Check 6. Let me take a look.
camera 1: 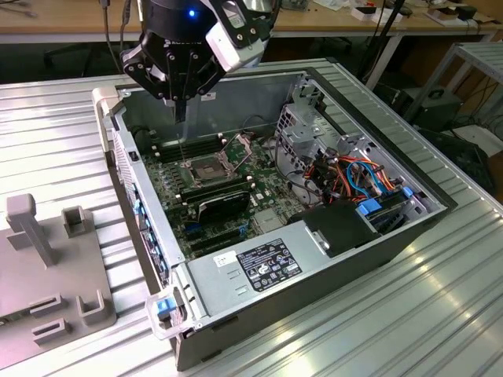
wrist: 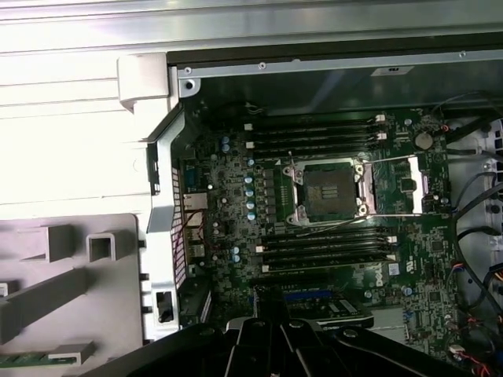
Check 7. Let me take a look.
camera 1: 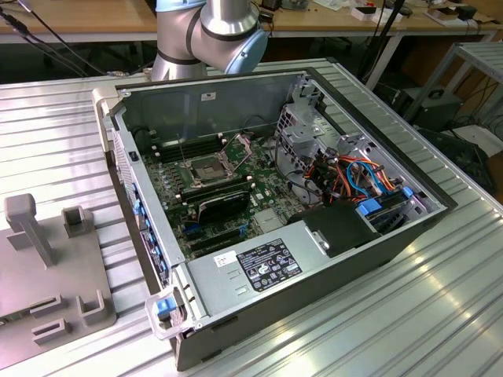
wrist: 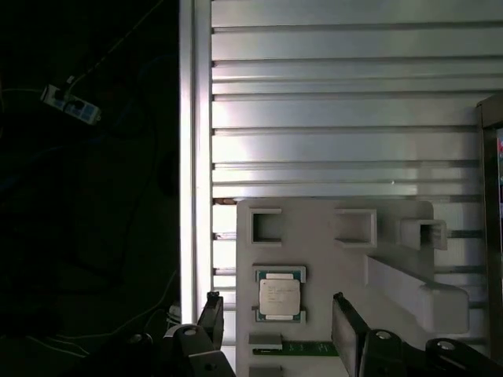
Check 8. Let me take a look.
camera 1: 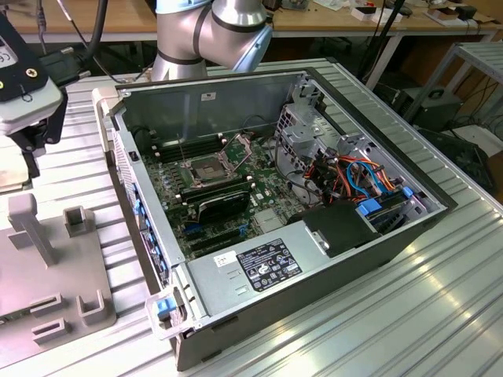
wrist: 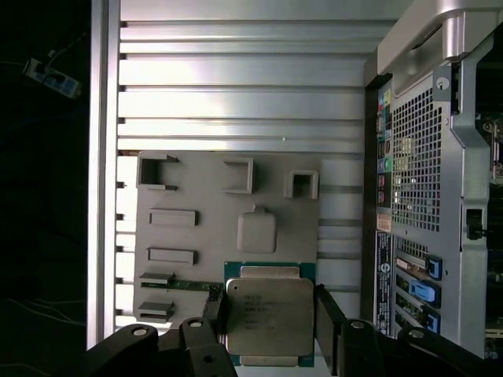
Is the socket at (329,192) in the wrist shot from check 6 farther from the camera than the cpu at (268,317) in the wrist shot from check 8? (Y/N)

Y

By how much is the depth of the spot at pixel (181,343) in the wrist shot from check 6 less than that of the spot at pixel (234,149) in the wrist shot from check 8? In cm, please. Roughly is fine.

28 cm

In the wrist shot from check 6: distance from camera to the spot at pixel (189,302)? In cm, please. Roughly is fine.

27 cm

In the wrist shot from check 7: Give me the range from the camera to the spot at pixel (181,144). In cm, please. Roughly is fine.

35 cm

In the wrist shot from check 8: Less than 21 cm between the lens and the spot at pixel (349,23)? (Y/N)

N

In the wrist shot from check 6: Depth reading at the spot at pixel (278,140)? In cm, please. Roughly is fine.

35 cm

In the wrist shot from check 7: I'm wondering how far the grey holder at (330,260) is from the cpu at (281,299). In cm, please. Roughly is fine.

7 cm

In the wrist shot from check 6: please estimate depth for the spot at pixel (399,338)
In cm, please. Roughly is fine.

35 cm

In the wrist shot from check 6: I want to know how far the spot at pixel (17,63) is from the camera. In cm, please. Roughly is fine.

37 cm

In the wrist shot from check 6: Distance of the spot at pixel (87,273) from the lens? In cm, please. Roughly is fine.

36 cm

